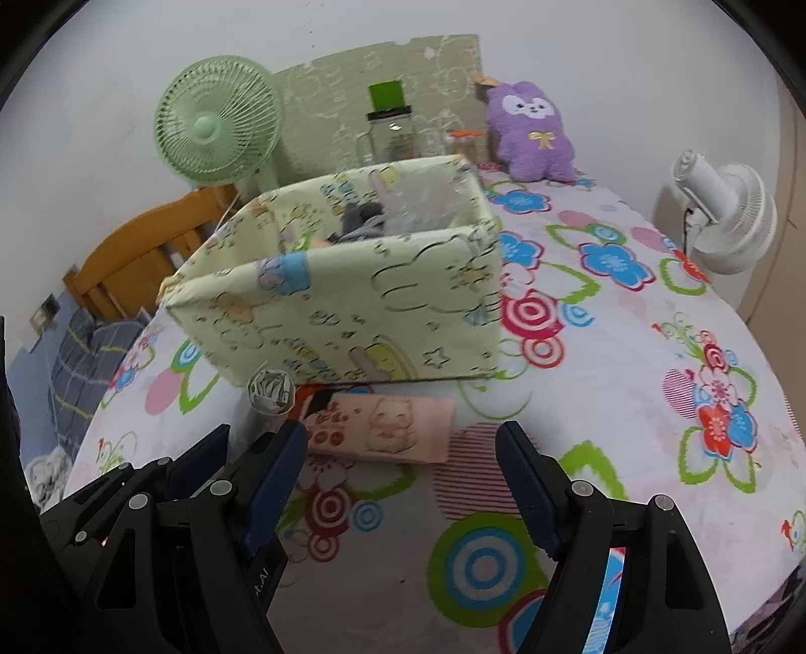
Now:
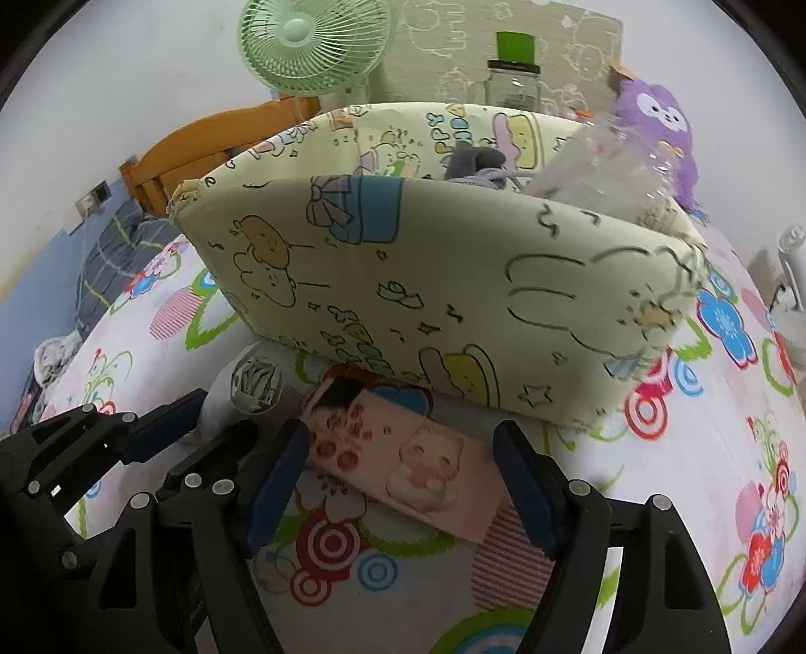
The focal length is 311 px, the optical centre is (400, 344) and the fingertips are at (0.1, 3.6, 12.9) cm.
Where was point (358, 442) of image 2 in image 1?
[340, 424]
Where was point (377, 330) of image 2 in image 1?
[318, 347]
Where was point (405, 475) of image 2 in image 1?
[378, 433]
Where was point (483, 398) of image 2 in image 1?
[404, 374]
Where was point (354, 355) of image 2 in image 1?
[310, 373]
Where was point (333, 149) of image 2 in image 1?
[258, 232]
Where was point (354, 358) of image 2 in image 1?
[311, 375]
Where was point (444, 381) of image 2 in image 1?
[373, 369]
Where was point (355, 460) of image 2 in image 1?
[342, 436]
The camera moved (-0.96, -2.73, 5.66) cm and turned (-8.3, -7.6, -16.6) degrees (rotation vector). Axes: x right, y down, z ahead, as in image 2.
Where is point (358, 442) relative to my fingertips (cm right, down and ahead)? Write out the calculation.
In image 1: (340, 424)
Lens distortion: small
Without the rotation = (340, 424) rotated by (8.3, 7.6, 16.6) degrees = (369, 363)
Parallax in y = 363 - 442 = -79 px
Pixels from centre = 363 - 344 = 19 px
Depth = (focal length * move down - pixels from centre * move ahead) / parallax = (311 * (-2.73) - 19 * 5.66) / (-79) = (-849.03 - 107.54) / (-79) = -956.57 / (-79) = 12.1 cm
Right of the camera ≈ -1.7 cm
Down from the camera ≈ 4.0 cm
Offset = (right, down, depth) - fingertips = (-1.7, 4.0, 12.1) - (0.1, 3.6, 12.9) = (-1.8, 0.4, -0.8) cm
Between the fingers? yes
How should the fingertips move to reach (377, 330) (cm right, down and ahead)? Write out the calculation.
In image 1: (318, 347)
Lens distortion: small
Without the rotation = (318, 347) rotated by (8.3, 7.6, 16.6) degrees = (369, 285)
Parallax in y = 285 - 330 = -45 px
Pixels from centre = 285 - 344 = -59 px
Depth = (focal length * move down - pixels from centre * move ahead) / parallax = (311 * (-2.73) - (-59) * 5.66) / (-45) = (-849.03 - (-333.94)) / (-45) = -515.09 / (-45) = 11.4 cm
Right of the camera = (x - centre x) * depth / focal length = (377 - 400) * 11.4 / 311 = -0.8 cm
Down from the camera = (y - centre y) * depth / focal length = (330 - 344) * 11.4 / 311 = -0.5 cm
Offset = (right, down, depth) - fingertips = (-0.8, -0.5, 11.4) - (0.1, 3.6, 12.9) = (-0.9, -4.1, -1.5) cm
Between the fingers? no
